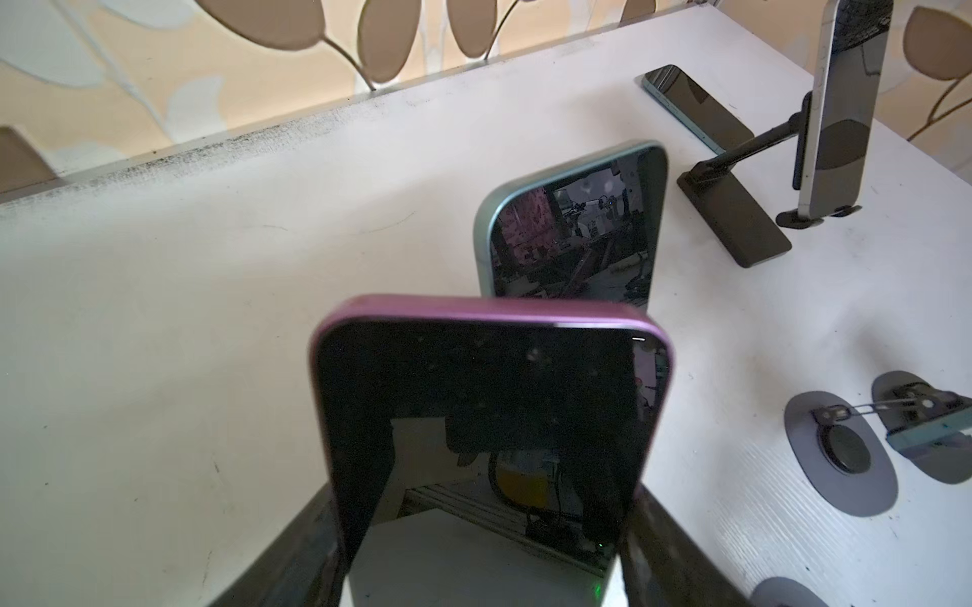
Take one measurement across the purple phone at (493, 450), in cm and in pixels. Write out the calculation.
Actual size ≈ 7.2 cm
Endpoints: (325, 450), (648, 450)
Size in the image = 648 - 325 = 323 px
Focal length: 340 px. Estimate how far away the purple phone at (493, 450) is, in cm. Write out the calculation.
Depth = focal length * actual size / size in the image = 340 * 7.2 / 323 = 7.6 cm
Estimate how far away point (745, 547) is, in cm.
21.8
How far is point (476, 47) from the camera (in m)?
0.424
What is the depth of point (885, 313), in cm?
33.0
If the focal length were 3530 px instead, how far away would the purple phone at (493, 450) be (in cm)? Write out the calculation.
Depth = focal length * actual size / size in the image = 3530 * 7.2 / 323 = 78.7 cm
